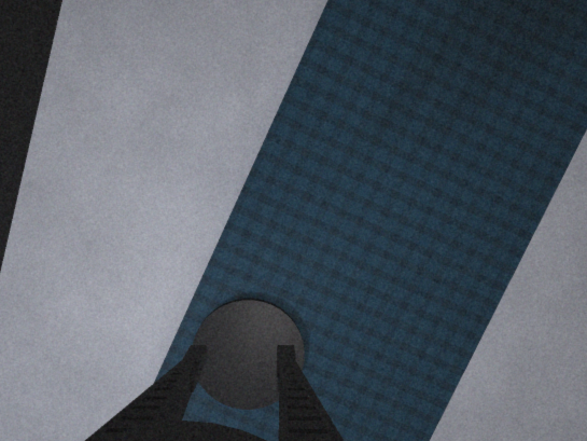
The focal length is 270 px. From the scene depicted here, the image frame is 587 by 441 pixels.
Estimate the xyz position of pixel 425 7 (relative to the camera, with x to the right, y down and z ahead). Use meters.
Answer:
(0.097, -0.158, 0.201)

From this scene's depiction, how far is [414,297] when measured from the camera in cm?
22.5

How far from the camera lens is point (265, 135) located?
0.20 m

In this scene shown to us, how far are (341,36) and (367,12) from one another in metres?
0.03

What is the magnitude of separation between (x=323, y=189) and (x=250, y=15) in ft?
0.46

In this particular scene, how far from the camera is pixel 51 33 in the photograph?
0.94 m

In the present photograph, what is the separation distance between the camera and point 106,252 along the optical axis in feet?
0.66

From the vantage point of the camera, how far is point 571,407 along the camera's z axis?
250mm

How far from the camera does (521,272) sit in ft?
0.77

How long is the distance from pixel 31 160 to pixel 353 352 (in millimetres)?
286

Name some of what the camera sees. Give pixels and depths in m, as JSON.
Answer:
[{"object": "coaster", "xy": [246, 352], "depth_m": 0.213}]

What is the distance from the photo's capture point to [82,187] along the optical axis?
0.20 metres

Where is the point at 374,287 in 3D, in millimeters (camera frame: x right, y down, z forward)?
(62, 51, 221)

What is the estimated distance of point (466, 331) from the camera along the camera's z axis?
0.23m
